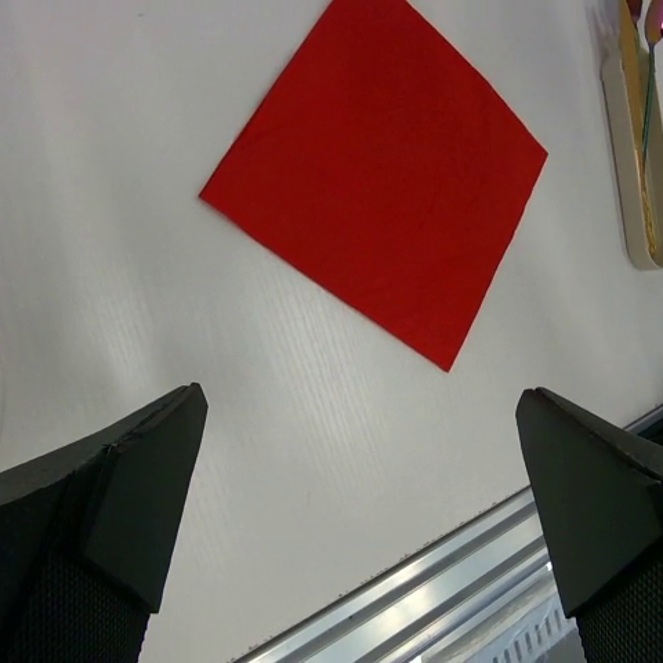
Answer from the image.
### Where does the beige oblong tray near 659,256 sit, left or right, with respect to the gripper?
right

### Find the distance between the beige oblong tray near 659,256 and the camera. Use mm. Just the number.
483

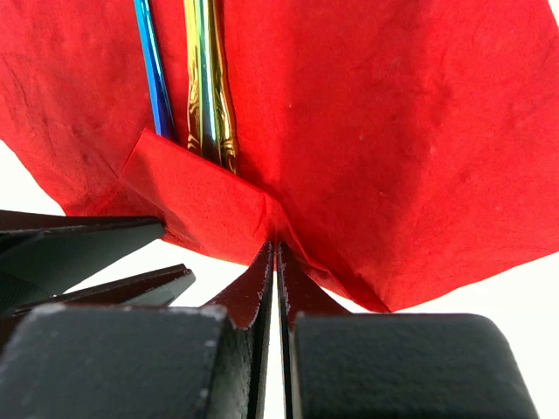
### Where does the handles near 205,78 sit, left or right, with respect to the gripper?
left

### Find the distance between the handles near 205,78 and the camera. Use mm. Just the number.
115

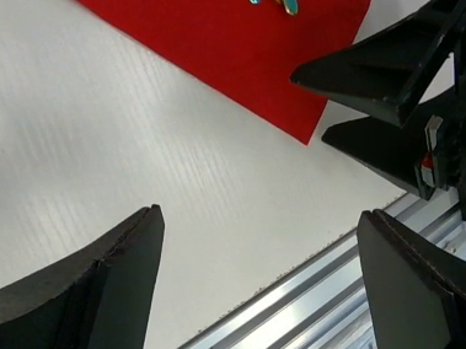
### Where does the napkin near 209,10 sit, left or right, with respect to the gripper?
left

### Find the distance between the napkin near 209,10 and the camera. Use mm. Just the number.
297

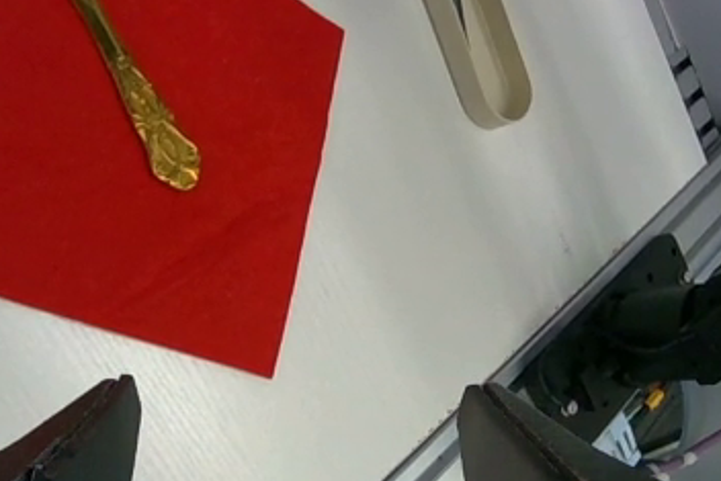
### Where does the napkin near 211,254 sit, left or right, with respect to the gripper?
left

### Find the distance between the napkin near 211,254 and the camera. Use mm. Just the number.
385

